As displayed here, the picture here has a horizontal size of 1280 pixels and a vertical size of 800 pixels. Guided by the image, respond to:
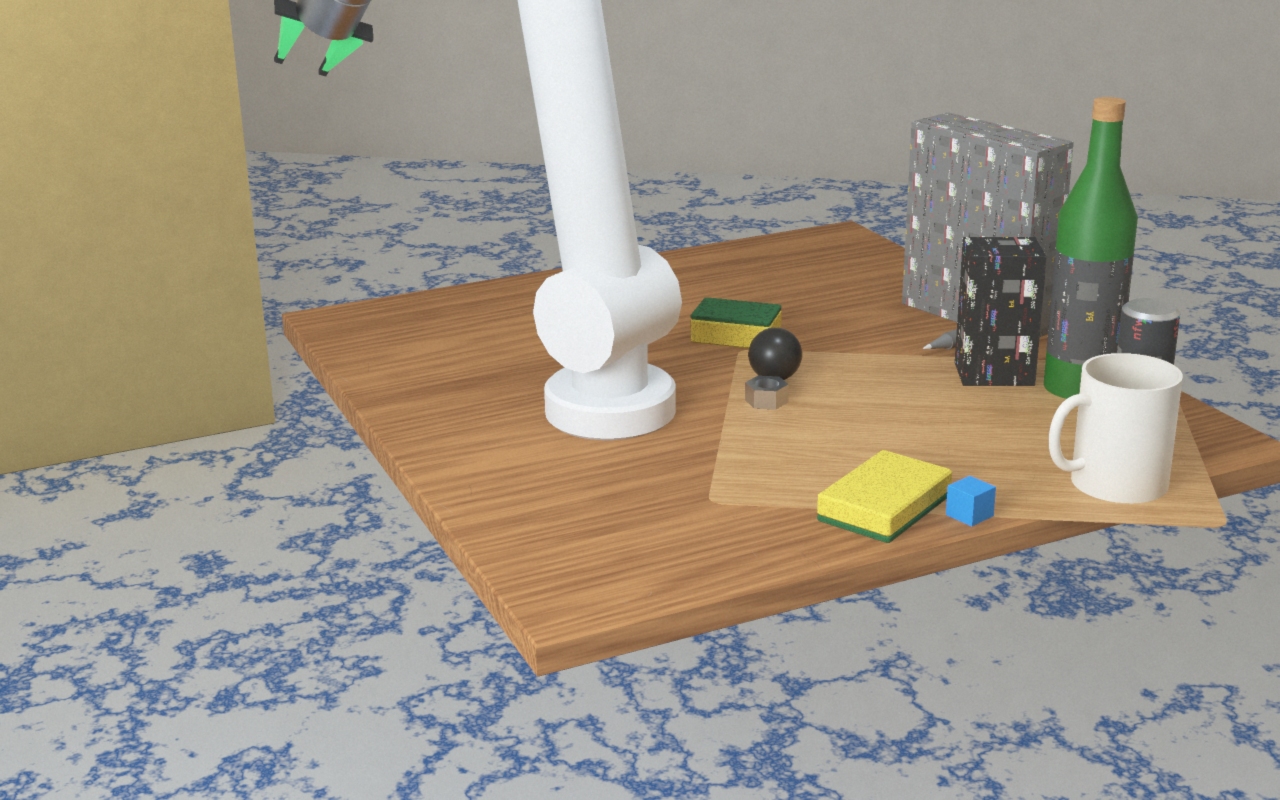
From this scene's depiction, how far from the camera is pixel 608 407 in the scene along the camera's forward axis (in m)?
1.62

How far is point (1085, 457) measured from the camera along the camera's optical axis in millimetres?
1509

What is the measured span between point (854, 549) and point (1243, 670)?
147.1cm

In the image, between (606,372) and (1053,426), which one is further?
(606,372)

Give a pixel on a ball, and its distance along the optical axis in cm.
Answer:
[775,353], 173.0 cm

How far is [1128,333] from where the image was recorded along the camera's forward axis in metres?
1.57

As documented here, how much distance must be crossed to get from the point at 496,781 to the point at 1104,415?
123.9cm

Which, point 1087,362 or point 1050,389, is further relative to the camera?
point 1050,389

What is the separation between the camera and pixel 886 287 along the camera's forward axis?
2025 mm

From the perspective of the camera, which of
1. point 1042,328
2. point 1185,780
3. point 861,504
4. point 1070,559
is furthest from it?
point 1070,559

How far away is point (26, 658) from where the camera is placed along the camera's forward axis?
2.73m

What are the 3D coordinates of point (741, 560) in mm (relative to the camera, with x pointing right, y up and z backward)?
(86, -136, -1416)

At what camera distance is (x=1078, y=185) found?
1648 millimetres

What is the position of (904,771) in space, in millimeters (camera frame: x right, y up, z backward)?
(382, -536, -2419)

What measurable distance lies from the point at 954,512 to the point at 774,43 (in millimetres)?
3767

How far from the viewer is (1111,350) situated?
1.69 meters

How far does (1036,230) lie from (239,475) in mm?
1989

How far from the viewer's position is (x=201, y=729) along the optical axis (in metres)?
2.54
